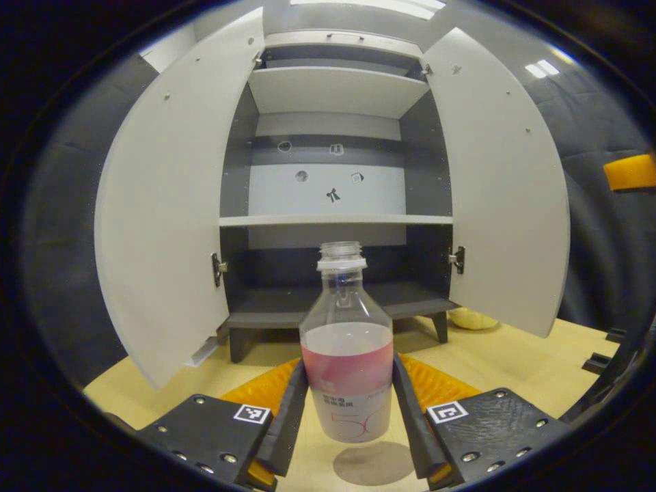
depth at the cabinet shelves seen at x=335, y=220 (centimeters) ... 38
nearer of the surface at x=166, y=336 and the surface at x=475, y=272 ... surface at x=166, y=336
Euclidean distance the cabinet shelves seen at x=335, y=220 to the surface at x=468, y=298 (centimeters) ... 32
